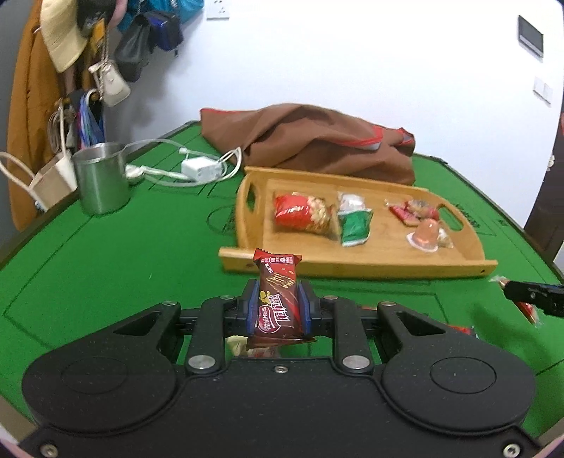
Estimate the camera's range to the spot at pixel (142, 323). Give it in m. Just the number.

0.079

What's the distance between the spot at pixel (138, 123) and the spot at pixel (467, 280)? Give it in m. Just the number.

1.167

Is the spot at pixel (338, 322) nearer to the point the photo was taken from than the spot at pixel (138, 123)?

Yes.

